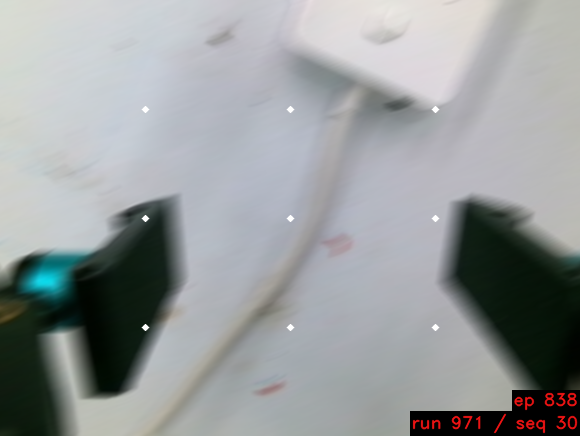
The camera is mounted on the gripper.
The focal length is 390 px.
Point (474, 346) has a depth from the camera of 230 millimeters.
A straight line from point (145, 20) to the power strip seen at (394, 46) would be 142 millimeters long.
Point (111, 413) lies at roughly 243 millimeters from the camera.
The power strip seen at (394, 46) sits 191 millimeters from the camera.
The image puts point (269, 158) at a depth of 227 millimeters.
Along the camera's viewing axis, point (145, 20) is 225 millimeters out.
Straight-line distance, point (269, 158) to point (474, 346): 160 millimeters.
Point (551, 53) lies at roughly 216 millimeters from the camera.
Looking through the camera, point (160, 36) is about 225 millimeters away.
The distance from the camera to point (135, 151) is 230 millimeters.
